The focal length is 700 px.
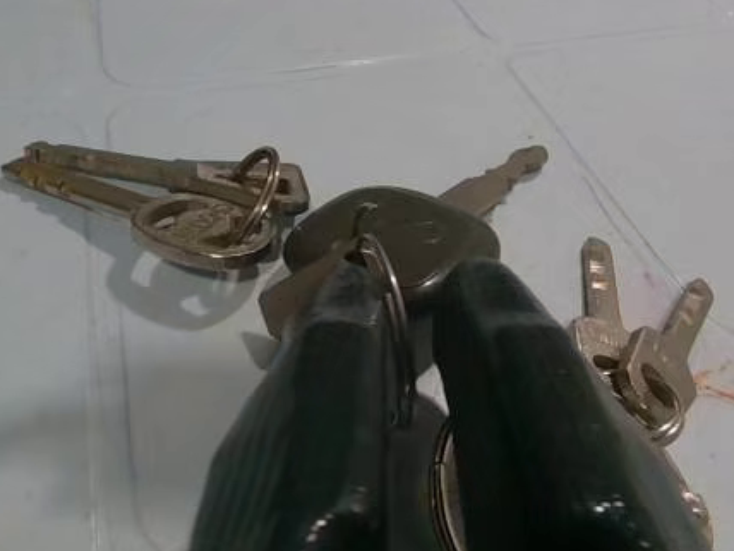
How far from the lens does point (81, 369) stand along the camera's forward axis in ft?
0.363

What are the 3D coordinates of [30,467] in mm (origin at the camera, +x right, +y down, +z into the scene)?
(-48, 27, 99)

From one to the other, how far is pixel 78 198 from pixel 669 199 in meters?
0.132

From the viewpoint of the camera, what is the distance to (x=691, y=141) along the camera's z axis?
187mm

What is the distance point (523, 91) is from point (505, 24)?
0.125 feet

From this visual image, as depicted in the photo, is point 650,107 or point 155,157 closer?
point 155,157

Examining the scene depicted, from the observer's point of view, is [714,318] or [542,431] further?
[714,318]

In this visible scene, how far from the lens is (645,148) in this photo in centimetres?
18.1

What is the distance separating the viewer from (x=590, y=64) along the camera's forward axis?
20.8 centimetres

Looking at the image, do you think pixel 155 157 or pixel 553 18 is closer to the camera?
pixel 155 157

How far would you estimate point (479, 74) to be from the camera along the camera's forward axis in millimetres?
192

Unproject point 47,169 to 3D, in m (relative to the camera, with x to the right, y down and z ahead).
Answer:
(-0.064, -0.021, 0.136)

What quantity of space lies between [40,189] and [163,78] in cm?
4.7

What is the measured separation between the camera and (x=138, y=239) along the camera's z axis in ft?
0.403

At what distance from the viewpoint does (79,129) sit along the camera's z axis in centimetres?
14.9

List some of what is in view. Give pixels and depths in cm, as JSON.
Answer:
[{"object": "keys", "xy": [366, 234], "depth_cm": 12.6}]

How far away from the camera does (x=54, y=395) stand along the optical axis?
0.107m
